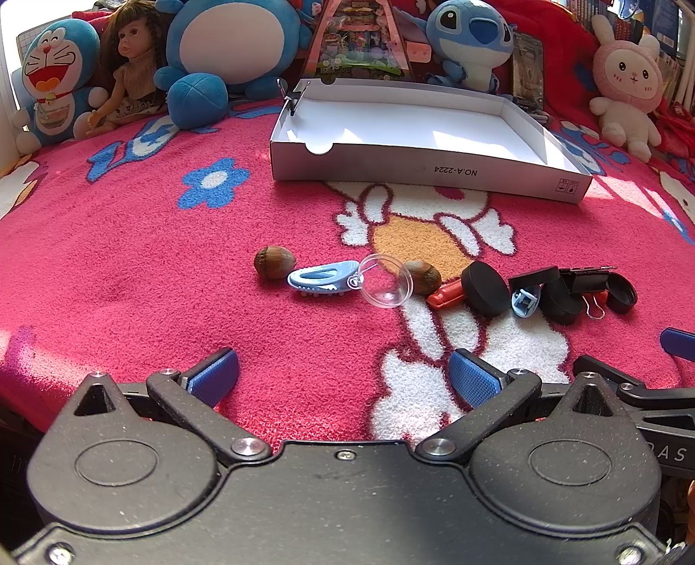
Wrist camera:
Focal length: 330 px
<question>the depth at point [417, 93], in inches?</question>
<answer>15.3 inches.</answer>
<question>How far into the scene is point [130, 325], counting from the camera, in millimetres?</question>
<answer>155 millimetres.</answer>
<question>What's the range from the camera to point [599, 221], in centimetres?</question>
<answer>24.6 centimetres.</answer>
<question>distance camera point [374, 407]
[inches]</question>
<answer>5.3 inches.</answer>
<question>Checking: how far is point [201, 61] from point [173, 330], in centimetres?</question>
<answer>38.4 centimetres.</answer>
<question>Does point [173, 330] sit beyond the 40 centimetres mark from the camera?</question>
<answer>Nope.</answer>
